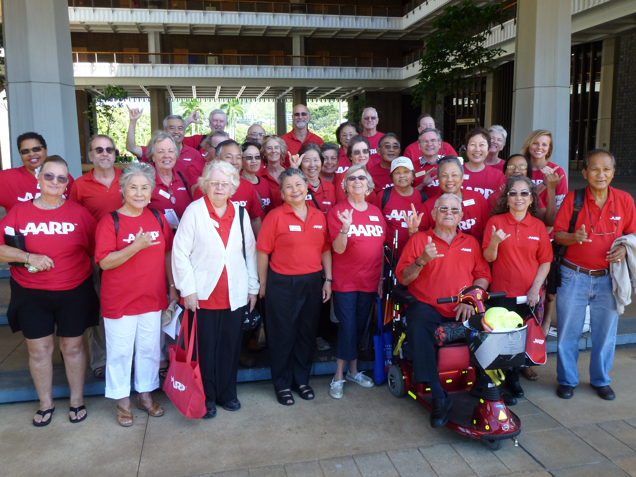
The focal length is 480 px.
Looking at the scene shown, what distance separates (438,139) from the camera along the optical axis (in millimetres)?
4469

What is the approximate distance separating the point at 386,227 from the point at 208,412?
6.60 ft

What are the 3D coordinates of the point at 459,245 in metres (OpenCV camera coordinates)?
(1.05, 0.05, 3.53)

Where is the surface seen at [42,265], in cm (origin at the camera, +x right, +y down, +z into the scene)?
(-179, 18, 312)

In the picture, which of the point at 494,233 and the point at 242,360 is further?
the point at 242,360

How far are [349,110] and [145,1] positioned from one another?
1307 centimetres

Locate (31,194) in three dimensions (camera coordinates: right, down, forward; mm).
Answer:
(-2333, -355, 3891)

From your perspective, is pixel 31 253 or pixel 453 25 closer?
pixel 31 253

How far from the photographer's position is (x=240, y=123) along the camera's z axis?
56.5 metres

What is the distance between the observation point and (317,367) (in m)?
4.14

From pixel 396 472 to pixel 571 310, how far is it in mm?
1957

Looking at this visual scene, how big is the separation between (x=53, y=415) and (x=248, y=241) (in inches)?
75.2

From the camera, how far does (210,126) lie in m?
5.59

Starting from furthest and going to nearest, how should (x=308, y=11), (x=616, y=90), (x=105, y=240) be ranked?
1. (x=308, y=11)
2. (x=616, y=90)
3. (x=105, y=240)

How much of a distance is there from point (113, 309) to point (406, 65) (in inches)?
1067

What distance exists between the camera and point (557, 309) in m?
3.82

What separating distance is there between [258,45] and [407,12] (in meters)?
9.26

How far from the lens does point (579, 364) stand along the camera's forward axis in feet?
14.2

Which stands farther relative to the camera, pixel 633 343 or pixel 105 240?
pixel 633 343

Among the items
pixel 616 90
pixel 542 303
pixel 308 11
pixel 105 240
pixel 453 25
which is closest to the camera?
pixel 105 240

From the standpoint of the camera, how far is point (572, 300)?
3738 mm

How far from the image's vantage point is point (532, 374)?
4008 millimetres

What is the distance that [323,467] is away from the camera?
2.88 m
